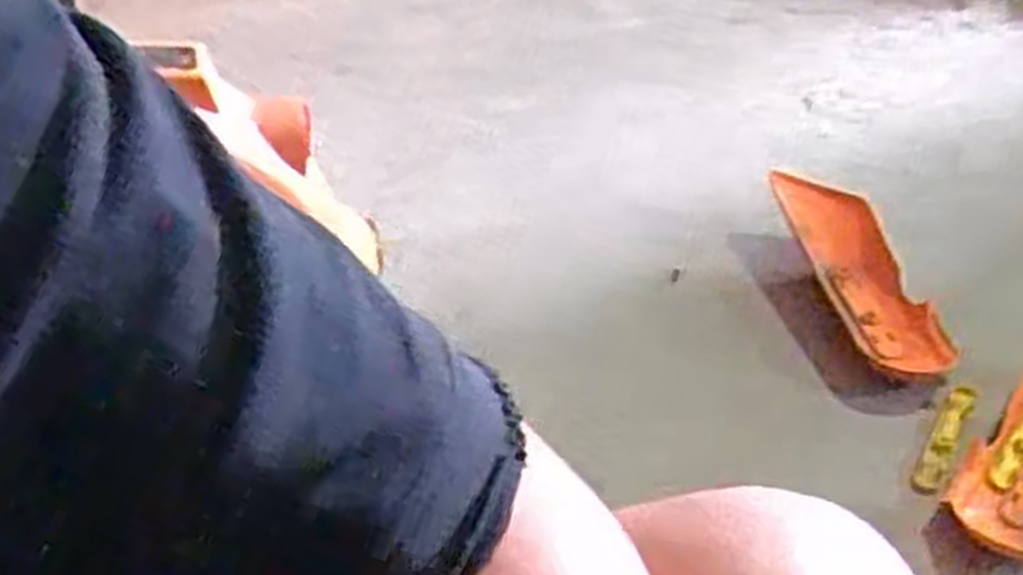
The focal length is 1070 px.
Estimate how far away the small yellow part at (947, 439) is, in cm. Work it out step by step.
Opposite edges: (965, 385), (922, 493)
Real size ≈ 11.4 cm
Apparent size = √((965 − 922)² + (493 − 385)²) = 116 px
Depth = focal length × real size ÷ apparent size = 1070 × 11.4 ÷ 116 = 105.2 cm
